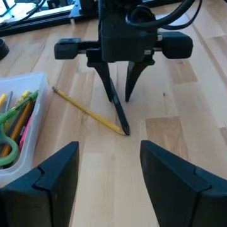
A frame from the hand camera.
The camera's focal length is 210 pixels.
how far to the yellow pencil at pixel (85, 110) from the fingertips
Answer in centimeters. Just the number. 23.4
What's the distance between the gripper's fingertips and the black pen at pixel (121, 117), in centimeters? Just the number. 20.0
